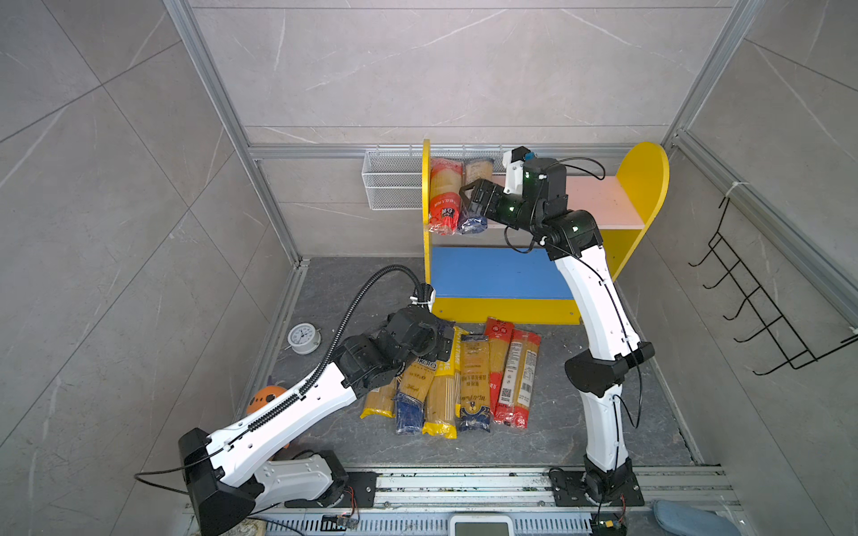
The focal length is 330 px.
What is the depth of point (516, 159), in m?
0.619
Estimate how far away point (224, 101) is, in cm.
81.8
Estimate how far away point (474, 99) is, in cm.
84.3
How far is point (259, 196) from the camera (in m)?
1.025
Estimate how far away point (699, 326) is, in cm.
84.4
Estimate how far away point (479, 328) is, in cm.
103.8
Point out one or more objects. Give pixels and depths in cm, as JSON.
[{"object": "red clear spaghetti bag", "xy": [446, 175], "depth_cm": 80.2}, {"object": "blue-end Chinese spaghetti bag", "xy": [476, 359], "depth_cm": 91.9}, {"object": "white wire basket", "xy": [383, 171], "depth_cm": 99.9}, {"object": "pink upper shelf board", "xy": [606, 197], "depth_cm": 79.9}, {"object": "yellow shelf unit frame", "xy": [653, 171], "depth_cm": 67.4}, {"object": "round white gauge clock", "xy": [302, 337], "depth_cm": 96.9}]
